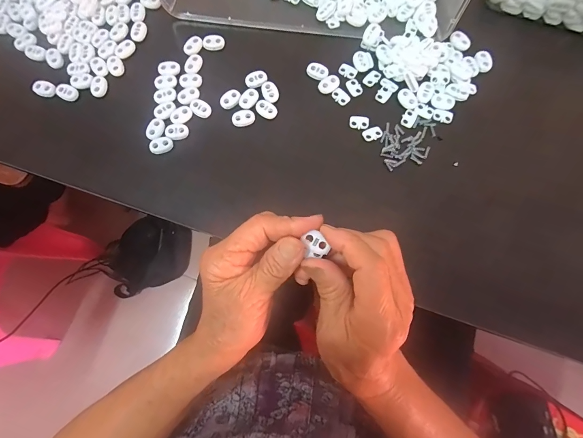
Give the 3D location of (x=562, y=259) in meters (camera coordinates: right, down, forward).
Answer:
(0.246, 0.036, 0.299)

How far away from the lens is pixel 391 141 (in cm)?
31.2

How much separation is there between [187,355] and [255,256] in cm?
9.3

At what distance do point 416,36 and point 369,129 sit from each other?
0.114 meters

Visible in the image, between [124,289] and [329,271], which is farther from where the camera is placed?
[124,289]

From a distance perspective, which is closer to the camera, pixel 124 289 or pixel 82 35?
pixel 82 35

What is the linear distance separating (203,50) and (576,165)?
1.261 ft

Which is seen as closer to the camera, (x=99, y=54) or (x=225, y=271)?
(x=225, y=271)

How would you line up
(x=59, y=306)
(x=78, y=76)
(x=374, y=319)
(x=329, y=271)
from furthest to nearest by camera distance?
1. (x=59, y=306)
2. (x=78, y=76)
3. (x=329, y=271)
4. (x=374, y=319)

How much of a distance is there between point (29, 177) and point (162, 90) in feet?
1.289

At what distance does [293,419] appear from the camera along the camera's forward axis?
28.6 centimetres

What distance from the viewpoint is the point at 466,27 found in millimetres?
343

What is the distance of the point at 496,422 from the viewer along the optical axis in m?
0.538

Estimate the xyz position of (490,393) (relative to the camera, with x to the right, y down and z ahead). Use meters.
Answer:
(0.336, 0.295, 0.552)

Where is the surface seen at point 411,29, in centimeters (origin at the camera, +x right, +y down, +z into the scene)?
(12.3, -19.6, 33.1)

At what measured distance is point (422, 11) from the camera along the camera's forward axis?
1.093 feet

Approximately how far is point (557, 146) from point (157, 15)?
1.423ft

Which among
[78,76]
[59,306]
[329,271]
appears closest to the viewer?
[329,271]

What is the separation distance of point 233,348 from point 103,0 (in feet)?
1.254

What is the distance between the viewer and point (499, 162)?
1.032 feet

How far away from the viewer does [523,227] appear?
299mm

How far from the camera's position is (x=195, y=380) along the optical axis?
0.775ft

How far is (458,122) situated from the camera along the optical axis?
1.051 ft
